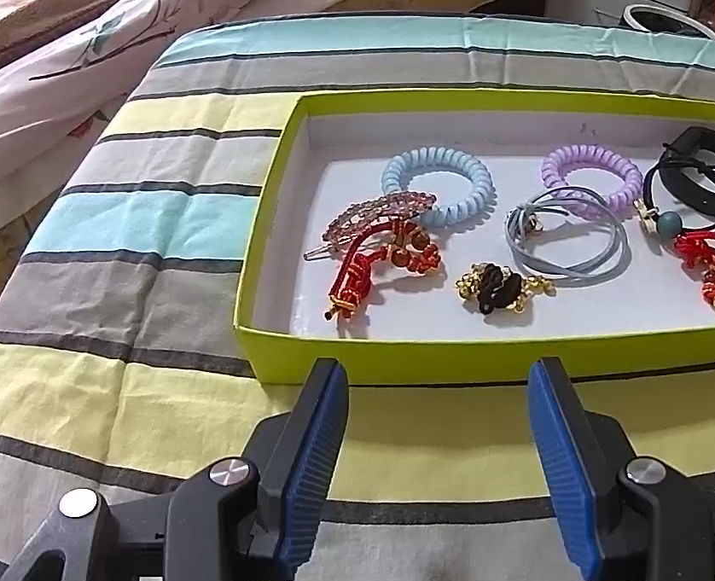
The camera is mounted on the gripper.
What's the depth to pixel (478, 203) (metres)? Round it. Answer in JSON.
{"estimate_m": 0.23}
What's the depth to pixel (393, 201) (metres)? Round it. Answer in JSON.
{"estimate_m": 0.23}
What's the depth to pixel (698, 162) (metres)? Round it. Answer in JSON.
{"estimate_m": 0.22}
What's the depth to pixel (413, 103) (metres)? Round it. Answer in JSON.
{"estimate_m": 0.26}
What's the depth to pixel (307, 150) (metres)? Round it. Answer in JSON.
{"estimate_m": 0.27}
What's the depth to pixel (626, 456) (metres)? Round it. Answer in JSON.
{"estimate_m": 0.08}
